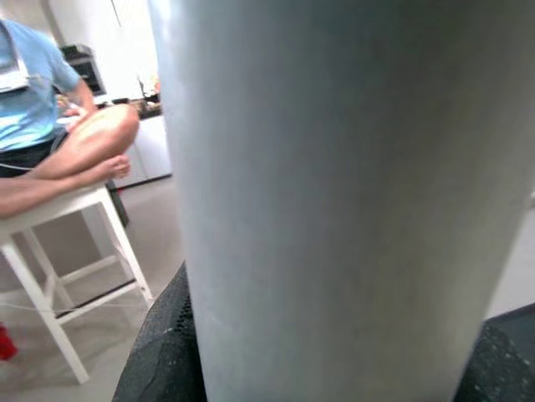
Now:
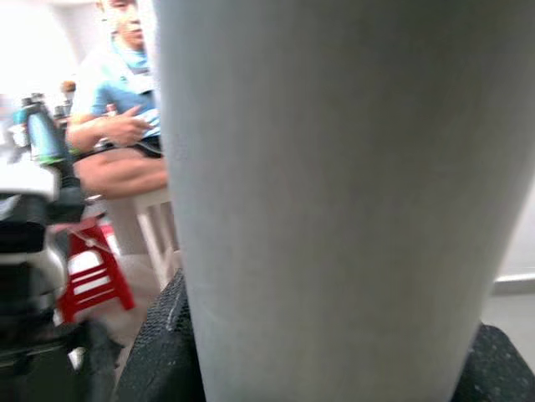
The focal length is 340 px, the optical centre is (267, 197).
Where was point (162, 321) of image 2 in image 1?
on the gripper
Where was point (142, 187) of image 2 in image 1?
out of view
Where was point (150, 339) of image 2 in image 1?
on the gripper
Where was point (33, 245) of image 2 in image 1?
out of view
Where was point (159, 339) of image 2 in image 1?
on the gripper
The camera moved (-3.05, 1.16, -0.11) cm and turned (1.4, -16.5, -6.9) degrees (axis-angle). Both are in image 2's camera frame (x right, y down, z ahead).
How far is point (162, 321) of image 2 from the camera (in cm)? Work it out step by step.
In image 1: it moves with the camera, so can't triangulate
Estimated depth: about 6.4 cm
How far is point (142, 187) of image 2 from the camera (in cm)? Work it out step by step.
In image 1: out of view, so can't triangulate
Estimated depth: about 98.2 cm
